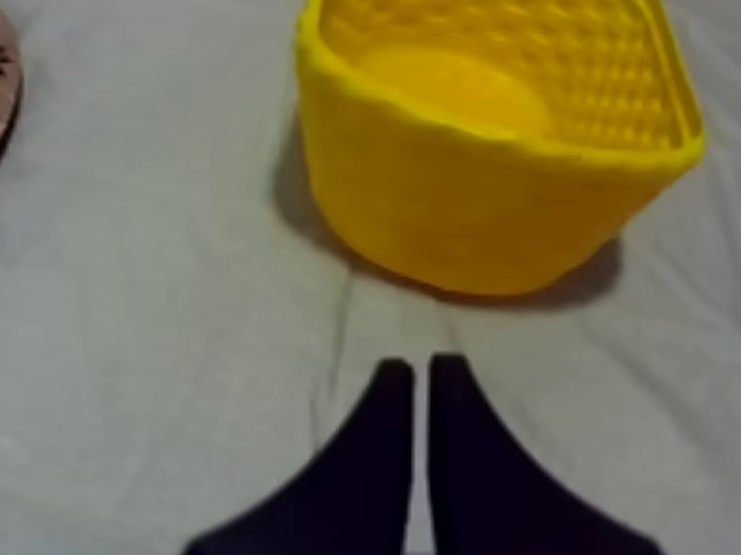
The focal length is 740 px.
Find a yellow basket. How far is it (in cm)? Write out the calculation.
Pixel: (438, 214)
Edges: (299, 14), (658, 193)
Size in the image = sqrt((658 - 299)^2 + (193 - 14)^2) = 401 px
Physical size: about 16.3 cm
Distance = focal length * physical size / size in the image = 740 * 16.3 / 401 = 30.1 cm
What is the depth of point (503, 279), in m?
0.331
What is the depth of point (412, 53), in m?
0.461
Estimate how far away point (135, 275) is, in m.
0.302
